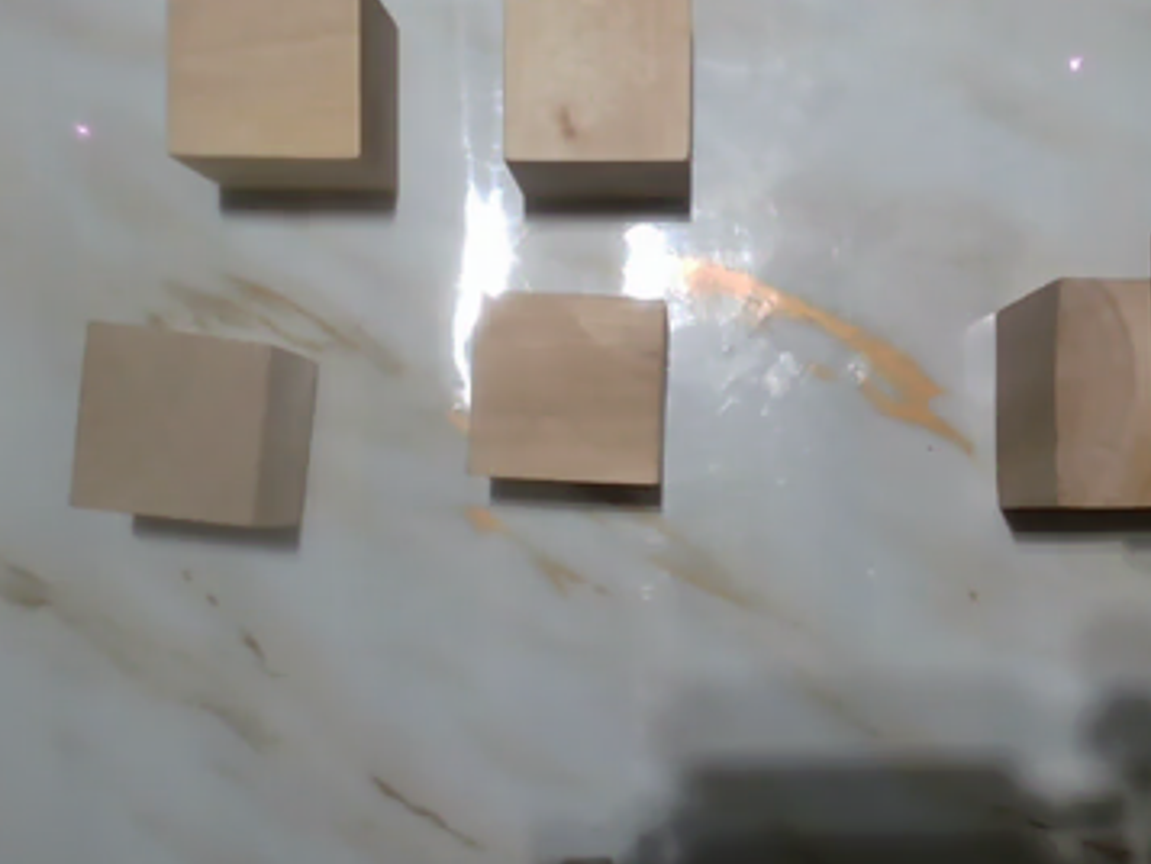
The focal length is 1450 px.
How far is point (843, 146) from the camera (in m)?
0.42
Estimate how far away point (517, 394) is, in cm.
38.1
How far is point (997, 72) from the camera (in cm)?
42.3
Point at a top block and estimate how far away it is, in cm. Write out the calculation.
Location: (598, 72)
Edge pixels: (504, 83), (691, 83)
Size in the image = 691 − 504 = 187 px
True size ≈ 4.8 cm
Distance from the camera = focal length × true size ÷ size in the image = 1450 × 4.8 ÷ 187 = 37.2 cm
